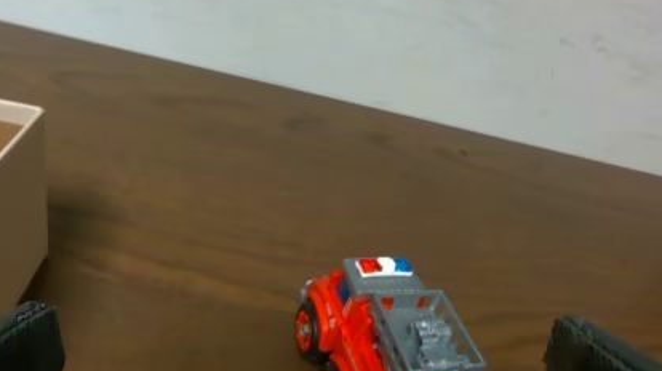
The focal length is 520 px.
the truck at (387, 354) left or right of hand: right
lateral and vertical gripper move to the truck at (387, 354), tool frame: 3.9 centimetres right; 10.2 centimetres down
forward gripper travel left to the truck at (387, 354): 10.1 centimetres
